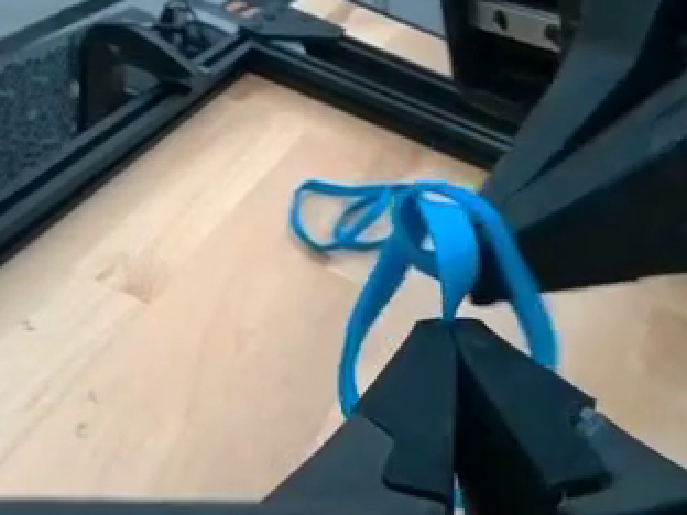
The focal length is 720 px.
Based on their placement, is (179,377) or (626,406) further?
(626,406)

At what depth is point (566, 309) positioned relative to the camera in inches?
15.32

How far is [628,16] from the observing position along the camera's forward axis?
0.456 feet

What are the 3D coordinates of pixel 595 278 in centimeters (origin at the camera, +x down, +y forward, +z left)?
(0.4, 12.7, -4.6)

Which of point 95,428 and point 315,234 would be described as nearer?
point 95,428

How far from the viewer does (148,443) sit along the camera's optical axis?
27.3cm

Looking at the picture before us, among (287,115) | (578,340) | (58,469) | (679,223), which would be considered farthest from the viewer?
(287,115)

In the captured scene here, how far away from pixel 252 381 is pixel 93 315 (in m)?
0.074

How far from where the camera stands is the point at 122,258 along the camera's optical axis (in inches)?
13.35

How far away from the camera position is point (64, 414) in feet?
0.899

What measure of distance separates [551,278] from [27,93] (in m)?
0.883

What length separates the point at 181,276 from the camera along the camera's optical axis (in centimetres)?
34.1

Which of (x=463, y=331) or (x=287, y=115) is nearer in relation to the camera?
(x=463, y=331)

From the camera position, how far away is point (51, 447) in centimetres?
26.3

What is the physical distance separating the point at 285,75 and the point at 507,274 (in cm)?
40.1

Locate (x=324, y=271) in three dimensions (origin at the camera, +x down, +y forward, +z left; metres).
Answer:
(0.007, 0.365, 0.009)

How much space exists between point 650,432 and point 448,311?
0.892ft

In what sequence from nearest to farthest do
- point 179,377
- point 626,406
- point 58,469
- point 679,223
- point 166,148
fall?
1. point 679,223
2. point 58,469
3. point 179,377
4. point 626,406
5. point 166,148

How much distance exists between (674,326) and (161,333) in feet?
0.926

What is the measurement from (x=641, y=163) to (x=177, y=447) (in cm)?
21.2

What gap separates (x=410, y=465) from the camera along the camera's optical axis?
64 millimetres

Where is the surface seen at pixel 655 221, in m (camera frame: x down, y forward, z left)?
(-0.007, 0.125, -0.056)

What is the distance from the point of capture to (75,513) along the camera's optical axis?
0.118 ft
